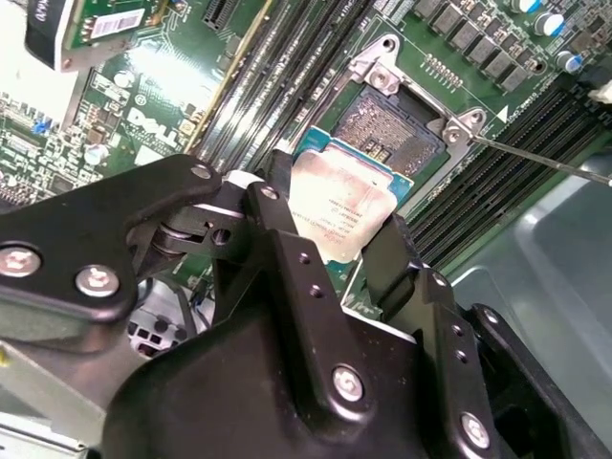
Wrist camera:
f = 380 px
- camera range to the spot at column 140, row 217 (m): 0.082
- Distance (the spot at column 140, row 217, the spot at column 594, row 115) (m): 0.198
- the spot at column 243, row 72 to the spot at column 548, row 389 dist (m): 0.165
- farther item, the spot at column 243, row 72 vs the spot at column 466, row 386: spot at column 243, row 72
